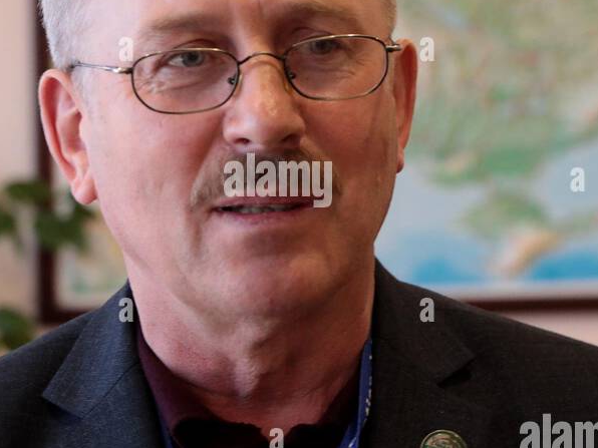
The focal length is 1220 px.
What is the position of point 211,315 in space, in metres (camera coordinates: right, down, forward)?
(-0.08, 0.08, 1.10)

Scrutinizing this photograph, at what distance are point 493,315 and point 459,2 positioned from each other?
1537mm

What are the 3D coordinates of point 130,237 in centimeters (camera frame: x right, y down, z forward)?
(-16, 1, 113)

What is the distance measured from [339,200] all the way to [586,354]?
328mm

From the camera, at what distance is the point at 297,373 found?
3.75 ft

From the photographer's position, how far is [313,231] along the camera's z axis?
42.1 inches

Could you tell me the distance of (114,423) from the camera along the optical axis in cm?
111

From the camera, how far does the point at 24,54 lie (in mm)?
2616

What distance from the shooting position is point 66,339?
121 centimetres

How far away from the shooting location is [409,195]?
8.75 ft

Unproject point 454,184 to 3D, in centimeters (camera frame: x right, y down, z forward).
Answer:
(34, -9, 268)

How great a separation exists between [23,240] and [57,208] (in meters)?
0.11

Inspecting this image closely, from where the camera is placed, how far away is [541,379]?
47.3 inches

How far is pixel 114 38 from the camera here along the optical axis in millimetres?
1104

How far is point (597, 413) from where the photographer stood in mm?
1186

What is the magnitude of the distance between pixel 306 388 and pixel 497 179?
1.60 meters

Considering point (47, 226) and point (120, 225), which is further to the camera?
point (47, 226)

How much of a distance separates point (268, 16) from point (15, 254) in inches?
67.8

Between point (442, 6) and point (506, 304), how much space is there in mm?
668

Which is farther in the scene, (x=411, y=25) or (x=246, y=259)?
(x=411, y=25)
